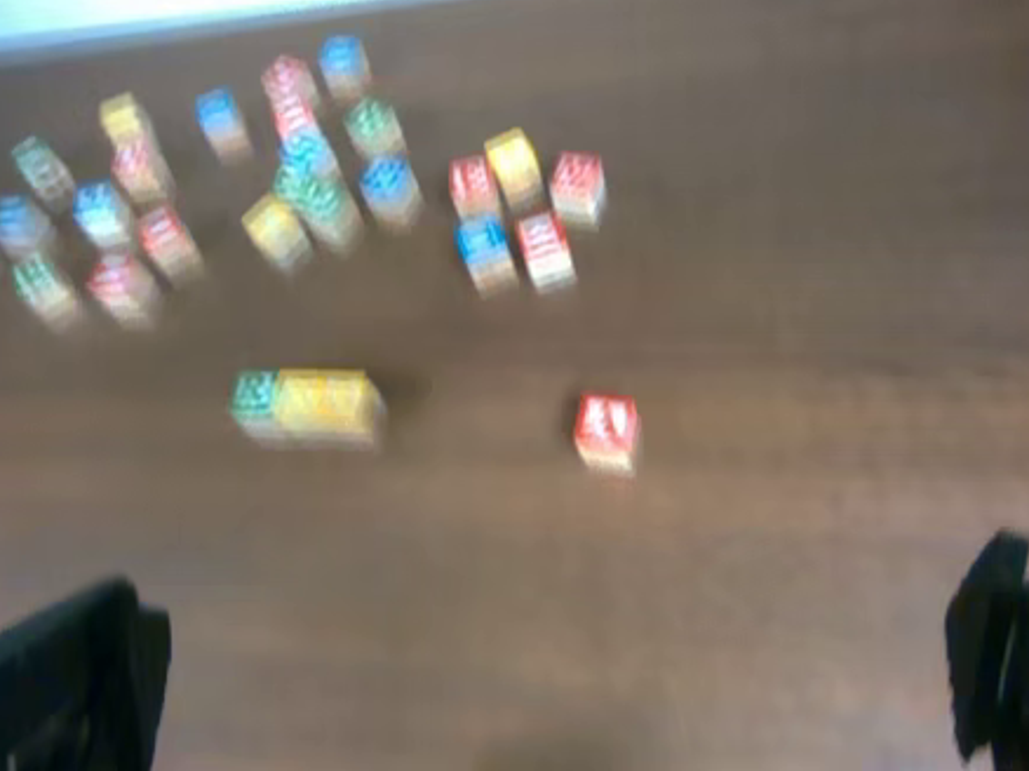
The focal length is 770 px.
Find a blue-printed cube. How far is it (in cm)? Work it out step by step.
Location: (391, 191)
Edges: (376, 160), (408, 225)
Size in pixels = √((408 − 376)² + (225 − 160)²) = 72 px
Physical size ≈ 5.4 cm
Distance from the camera = focal length × physical size ÷ size in pixels = 770 × 5.4 ÷ 72 = 57.8 cm
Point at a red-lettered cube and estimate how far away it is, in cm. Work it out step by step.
Location: (609, 414)
Edges: (575, 427), (638, 438)
Size in pixels = √((638 − 575)² + (438 − 427)²) = 64 px
Physical size ≈ 3.6 cm
Distance from the camera = focal length × physical size ÷ size in pixels = 770 × 3.6 ÷ 64 = 43.3 cm
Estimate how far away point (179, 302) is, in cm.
58.3
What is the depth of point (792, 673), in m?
0.383
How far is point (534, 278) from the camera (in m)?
0.531
